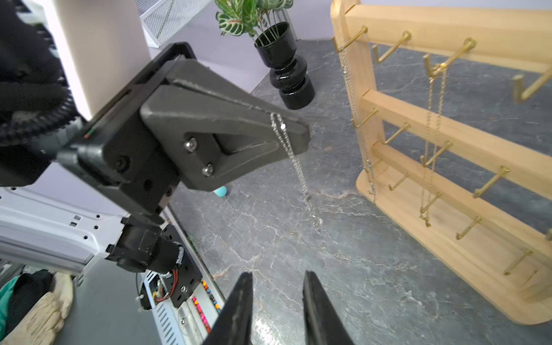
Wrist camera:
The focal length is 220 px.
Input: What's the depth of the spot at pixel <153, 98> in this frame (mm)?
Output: 102 millimetres
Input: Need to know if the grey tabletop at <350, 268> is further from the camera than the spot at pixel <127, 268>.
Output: no
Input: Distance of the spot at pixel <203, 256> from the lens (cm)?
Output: 46.9 centimetres
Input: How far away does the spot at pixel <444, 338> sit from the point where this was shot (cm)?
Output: 25.5 centimetres
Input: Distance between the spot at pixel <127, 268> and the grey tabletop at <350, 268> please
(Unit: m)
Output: 0.385 metres
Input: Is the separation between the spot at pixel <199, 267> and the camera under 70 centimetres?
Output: yes
